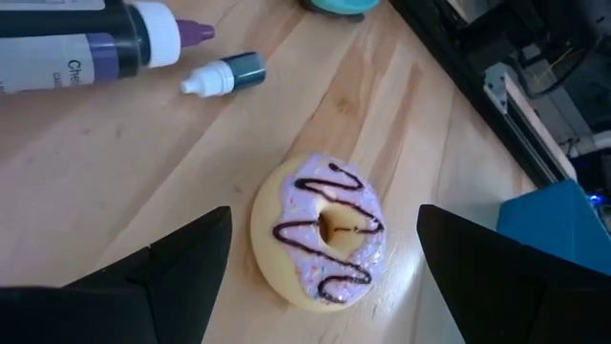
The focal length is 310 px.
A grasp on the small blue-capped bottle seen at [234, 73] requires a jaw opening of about 17 mm.
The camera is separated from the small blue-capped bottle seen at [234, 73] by 163 mm.
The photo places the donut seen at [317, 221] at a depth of 151 mm.
